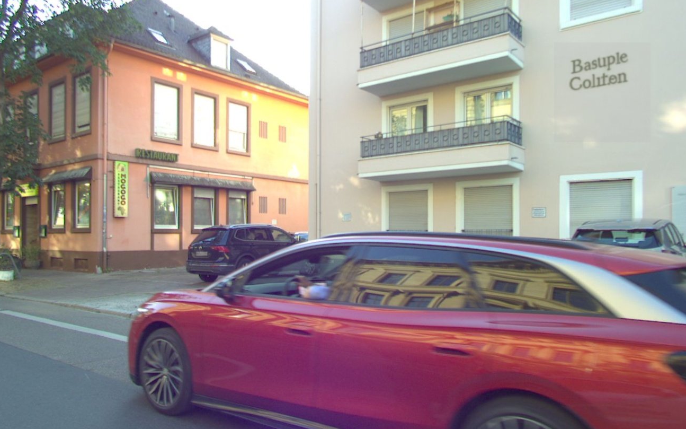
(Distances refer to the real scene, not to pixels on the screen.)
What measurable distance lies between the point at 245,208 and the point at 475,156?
13273 mm

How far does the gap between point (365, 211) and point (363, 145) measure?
2322 millimetres

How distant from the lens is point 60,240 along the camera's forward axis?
19854 mm

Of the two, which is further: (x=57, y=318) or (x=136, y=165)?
(x=136, y=165)

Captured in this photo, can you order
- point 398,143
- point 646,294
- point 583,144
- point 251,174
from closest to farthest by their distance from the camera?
point 646,294 < point 583,144 < point 398,143 < point 251,174

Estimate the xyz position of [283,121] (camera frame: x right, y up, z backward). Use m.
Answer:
(-3.05, 4.61, -26.81)

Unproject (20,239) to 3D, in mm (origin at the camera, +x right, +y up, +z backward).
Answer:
(-14146, -1039, -21868)

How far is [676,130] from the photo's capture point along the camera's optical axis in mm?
12698

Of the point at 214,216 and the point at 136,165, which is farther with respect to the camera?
the point at 214,216

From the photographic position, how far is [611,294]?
2785 mm

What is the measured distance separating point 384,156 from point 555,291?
12.9m

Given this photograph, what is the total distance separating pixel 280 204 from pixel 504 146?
14.8 meters

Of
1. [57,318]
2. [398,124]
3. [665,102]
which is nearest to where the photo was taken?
[57,318]

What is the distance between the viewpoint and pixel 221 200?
23127 mm

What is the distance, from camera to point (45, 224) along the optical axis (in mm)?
20623

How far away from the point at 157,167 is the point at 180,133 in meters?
1.89

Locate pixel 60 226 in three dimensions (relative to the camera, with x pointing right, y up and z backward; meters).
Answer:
(-11.27, -0.45, -20.03)

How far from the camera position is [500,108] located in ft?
50.2

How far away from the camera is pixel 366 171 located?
15.9m

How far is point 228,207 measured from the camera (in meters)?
23.5

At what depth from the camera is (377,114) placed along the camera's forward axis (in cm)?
1722

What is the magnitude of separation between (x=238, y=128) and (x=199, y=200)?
12.2 ft

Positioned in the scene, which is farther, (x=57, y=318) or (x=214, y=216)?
(x=214, y=216)
